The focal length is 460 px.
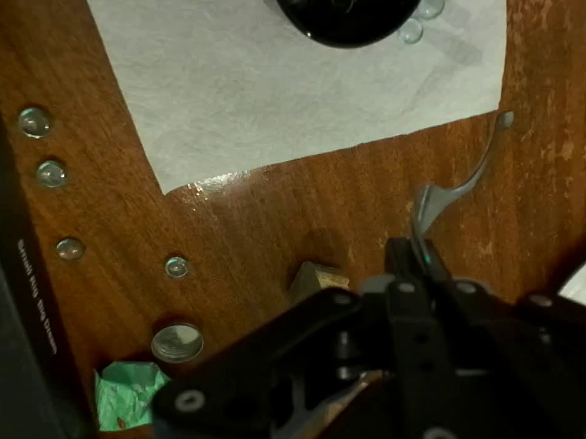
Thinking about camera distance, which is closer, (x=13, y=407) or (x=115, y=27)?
(x=115, y=27)

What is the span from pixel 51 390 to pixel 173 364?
10.7cm

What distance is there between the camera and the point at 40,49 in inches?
11.44

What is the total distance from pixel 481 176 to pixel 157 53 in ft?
0.93

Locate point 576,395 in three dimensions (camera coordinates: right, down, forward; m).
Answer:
(0.049, 0.031, 0.076)

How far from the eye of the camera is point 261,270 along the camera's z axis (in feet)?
1.31

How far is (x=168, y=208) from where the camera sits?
35.5 cm

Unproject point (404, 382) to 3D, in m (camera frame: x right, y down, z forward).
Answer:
(0.020, 0.030, 0.082)

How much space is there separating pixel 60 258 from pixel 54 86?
0.422ft

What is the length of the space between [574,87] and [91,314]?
1.467 ft

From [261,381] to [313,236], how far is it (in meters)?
0.30

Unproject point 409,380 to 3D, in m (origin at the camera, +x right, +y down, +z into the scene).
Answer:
(0.021, 0.030, 0.083)

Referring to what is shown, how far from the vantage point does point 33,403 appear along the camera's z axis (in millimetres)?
332

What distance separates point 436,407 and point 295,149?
0.29m

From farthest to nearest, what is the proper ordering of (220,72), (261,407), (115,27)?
(220,72) > (115,27) > (261,407)

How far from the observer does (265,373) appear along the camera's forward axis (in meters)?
0.09

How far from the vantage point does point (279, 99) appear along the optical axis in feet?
1.09

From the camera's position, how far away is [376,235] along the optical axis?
40.7 cm

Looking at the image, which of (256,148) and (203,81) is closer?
(203,81)

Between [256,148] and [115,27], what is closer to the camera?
[115,27]

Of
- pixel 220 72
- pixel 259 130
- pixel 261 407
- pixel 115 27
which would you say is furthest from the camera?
pixel 259 130

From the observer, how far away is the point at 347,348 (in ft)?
0.39

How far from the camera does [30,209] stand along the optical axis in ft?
1.09
